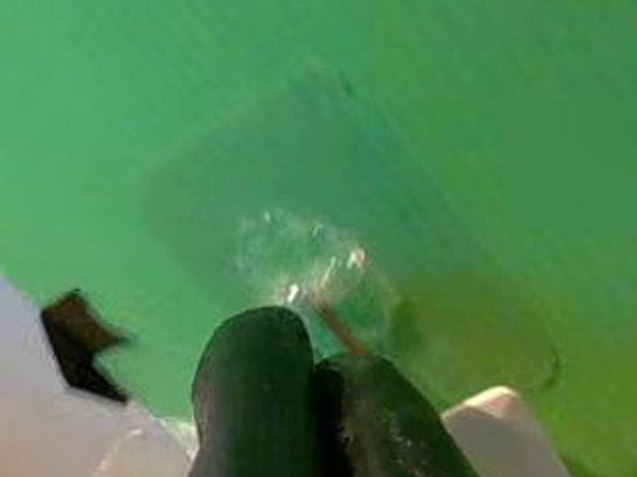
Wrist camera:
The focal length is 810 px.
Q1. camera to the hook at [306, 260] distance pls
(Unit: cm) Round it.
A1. About 11 cm.

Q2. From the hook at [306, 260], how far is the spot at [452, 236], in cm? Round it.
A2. About 2 cm.

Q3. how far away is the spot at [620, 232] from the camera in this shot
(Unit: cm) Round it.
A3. About 8 cm.

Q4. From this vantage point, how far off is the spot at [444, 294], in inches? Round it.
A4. About 4 in.

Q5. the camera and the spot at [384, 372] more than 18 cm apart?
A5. No.

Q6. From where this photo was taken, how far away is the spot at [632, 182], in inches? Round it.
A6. About 3 in.

